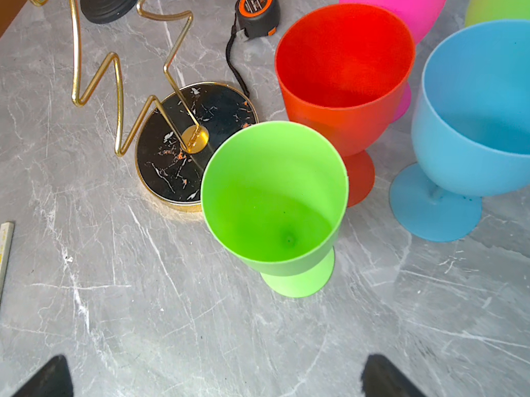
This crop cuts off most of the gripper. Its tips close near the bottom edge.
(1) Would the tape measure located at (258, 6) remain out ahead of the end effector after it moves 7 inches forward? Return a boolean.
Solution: True
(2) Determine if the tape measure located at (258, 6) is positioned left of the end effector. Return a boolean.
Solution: False
